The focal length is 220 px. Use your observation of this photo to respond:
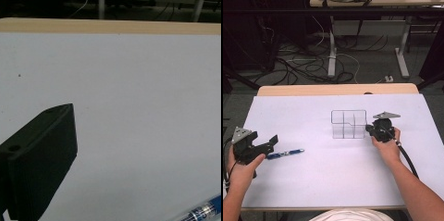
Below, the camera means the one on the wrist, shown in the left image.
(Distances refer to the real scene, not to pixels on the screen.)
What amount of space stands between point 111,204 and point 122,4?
2.054 metres

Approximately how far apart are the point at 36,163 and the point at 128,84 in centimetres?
22.6

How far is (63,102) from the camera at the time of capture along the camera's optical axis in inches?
10.30

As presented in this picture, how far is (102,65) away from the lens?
1.038 ft

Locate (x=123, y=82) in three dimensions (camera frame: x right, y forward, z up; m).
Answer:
(0.017, 0.292, 0.037)

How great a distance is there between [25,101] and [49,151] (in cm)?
19.4

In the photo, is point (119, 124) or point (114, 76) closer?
point (119, 124)

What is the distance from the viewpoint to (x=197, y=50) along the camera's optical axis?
361 millimetres

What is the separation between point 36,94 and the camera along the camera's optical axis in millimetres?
269

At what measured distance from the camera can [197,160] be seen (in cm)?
20.7

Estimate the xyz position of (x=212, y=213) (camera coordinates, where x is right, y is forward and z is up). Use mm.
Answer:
(80, 163, -82)

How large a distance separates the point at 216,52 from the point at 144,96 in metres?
0.184

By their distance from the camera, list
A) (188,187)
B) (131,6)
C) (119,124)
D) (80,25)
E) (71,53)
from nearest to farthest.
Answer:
(188,187) → (119,124) → (71,53) → (80,25) → (131,6)

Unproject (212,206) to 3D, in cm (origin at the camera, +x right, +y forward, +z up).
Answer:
(8.1, 16.6, -7.8)

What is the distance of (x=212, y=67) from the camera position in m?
0.328

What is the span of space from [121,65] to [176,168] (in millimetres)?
171

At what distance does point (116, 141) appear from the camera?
224 millimetres

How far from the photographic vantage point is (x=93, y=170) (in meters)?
0.202

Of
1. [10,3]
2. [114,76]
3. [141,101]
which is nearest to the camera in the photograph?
[141,101]

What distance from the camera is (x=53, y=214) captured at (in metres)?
0.176

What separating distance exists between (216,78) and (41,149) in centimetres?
29.7

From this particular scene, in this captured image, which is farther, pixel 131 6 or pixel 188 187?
pixel 131 6

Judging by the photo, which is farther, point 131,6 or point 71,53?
point 131,6
